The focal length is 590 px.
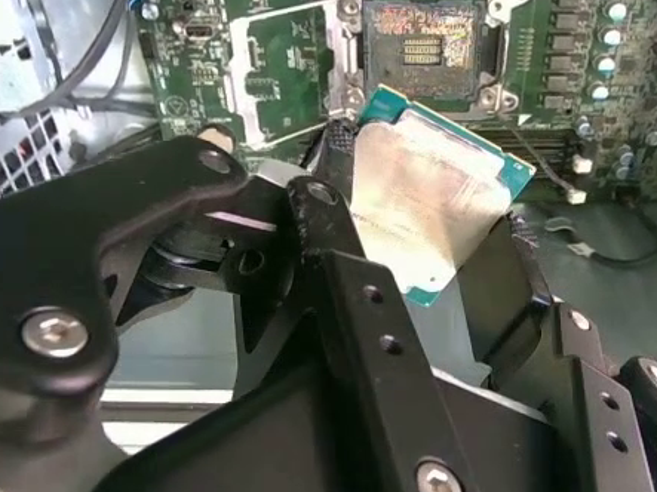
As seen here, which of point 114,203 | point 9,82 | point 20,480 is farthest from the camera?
point 9,82

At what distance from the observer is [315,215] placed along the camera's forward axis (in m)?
0.11

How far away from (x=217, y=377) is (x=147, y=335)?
4.8 cm

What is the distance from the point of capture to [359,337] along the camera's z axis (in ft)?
0.25

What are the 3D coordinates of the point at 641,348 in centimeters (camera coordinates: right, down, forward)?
(13.7, 4.5, 24.7)

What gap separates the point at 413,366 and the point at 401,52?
241mm

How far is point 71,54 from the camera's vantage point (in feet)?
1.07

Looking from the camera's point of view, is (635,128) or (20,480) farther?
(635,128)

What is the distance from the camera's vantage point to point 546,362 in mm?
105

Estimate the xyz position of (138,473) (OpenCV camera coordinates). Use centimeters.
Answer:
(-1.8, 2.2, 5.9)

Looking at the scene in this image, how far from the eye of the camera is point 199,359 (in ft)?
0.83

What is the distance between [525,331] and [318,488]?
0.07 m

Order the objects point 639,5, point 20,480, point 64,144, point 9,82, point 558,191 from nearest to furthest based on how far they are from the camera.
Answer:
point 20,480 → point 9,82 → point 639,5 → point 558,191 → point 64,144

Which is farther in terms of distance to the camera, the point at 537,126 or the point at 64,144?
the point at 64,144

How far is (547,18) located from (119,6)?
19.8cm

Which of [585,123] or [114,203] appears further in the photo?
[585,123]

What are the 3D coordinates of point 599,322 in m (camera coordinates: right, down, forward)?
(0.126, 0.035, 0.263)

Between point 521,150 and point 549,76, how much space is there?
1.74 inches

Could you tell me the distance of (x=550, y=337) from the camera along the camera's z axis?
109mm

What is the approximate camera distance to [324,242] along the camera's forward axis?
0.10 metres

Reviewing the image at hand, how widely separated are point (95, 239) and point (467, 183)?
9.1 cm

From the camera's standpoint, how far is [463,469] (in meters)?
0.07

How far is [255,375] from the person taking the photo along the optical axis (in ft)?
0.32
